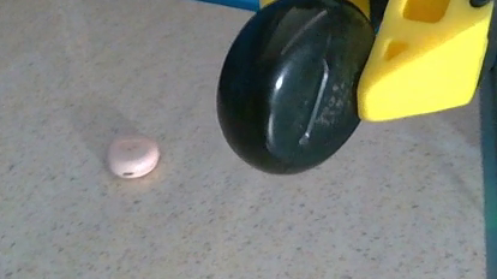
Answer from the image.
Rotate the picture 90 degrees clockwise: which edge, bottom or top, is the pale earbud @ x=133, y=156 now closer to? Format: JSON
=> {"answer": "top"}
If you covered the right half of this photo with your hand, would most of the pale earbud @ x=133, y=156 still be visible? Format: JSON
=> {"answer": "yes"}
